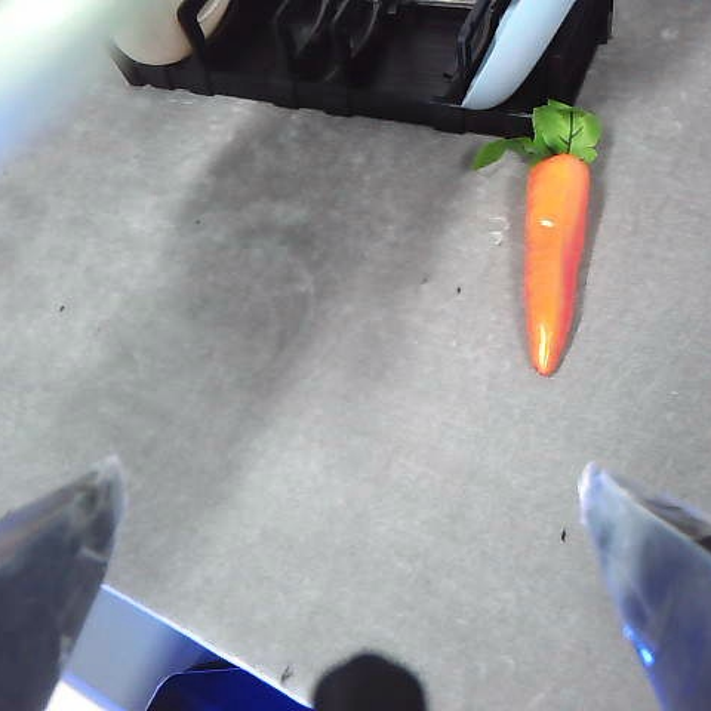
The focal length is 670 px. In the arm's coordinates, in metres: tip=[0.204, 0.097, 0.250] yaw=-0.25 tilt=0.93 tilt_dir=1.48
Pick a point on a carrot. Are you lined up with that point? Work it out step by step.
Carrot: pixel (565, 139)
Where the gripper would land, going straight down: (451, 648)
Gap right in the picture ≈ 0.096 m
Gap up in the picture ≈ 0.292 m
Picture right, in the arm's axes = (cos(yaw), sin(yaw)) = (cos(-0.25), sin(-0.25)) = (0.969, -0.247)
Picture up, in the arm's axes = (-sin(yaw), cos(yaw)) = (0.247, 0.969)
Move = gap right · picture right + gap up · picture up = 0.096 · (0.969, -0.247) + 0.292 · (0.247, 0.969) = (0.165, 0.259) m
Goal = tip + move = (0.204, 0.097) + (0.165, 0.259) = (0.369, 0.356) m
Distance to move = √(0.165² + 0.259²) = 0.307 m
Lined up (within 0.02 m)? 0.307 ≥ 0.02, so no
